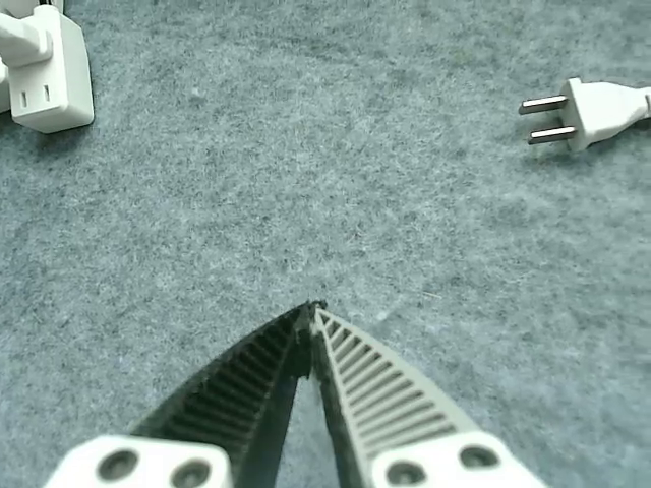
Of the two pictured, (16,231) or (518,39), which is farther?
(16,231)

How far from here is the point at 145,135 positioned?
0.680 feet

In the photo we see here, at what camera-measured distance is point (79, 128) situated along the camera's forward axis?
8.55 inches

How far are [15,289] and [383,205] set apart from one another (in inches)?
6.54

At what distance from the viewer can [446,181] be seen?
0.171m

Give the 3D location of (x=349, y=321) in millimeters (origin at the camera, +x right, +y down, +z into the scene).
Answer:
(9, 29, 167)

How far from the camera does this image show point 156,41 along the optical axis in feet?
0.719

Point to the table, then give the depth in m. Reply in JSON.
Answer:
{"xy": [306, 183], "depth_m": 0.184}

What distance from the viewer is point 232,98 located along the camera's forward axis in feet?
0.661

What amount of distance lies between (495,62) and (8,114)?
0.756 ft

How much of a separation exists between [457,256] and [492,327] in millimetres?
27

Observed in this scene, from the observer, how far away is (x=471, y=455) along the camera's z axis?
7.6 cm

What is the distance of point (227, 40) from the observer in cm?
20.9

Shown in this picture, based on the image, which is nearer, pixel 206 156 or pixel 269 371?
pixel 269 371

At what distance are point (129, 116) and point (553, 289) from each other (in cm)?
19.1

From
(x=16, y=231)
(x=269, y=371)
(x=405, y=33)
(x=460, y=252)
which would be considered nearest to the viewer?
(x=269, y=371)

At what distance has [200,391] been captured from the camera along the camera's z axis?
0.094 m

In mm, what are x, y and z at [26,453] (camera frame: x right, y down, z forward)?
(-120, 85, 184)

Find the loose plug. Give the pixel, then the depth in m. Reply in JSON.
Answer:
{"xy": [590, 105], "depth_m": 0.153}
